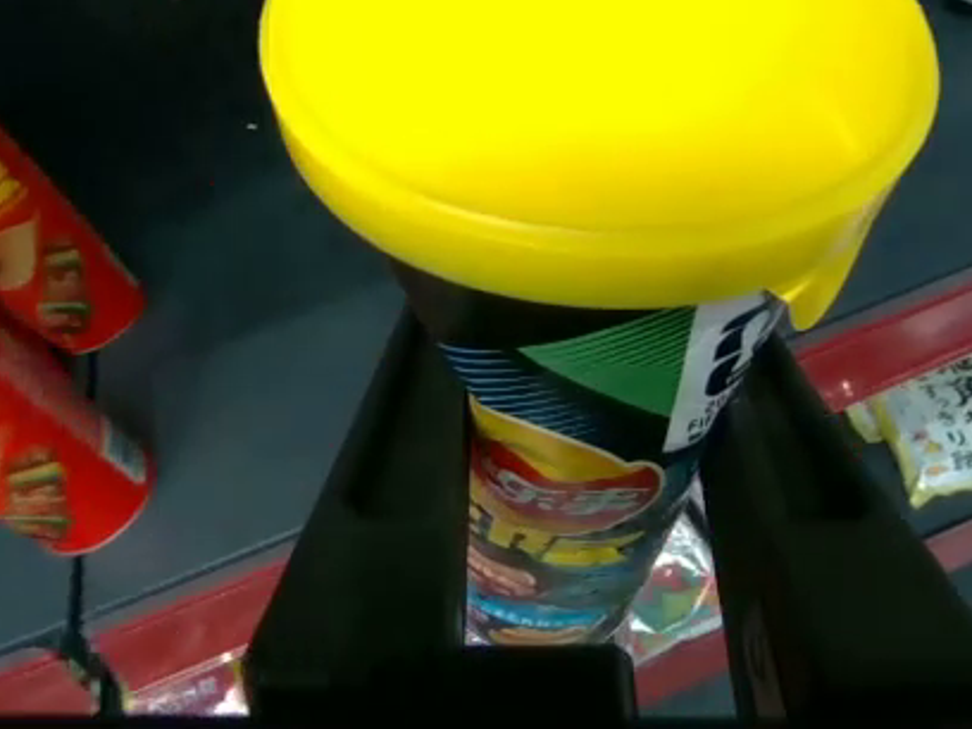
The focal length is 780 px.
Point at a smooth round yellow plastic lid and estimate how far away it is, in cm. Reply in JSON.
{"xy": [601, 60], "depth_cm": 6.7}
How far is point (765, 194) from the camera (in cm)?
6.2
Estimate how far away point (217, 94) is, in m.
0.512
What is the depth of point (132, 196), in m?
0.545
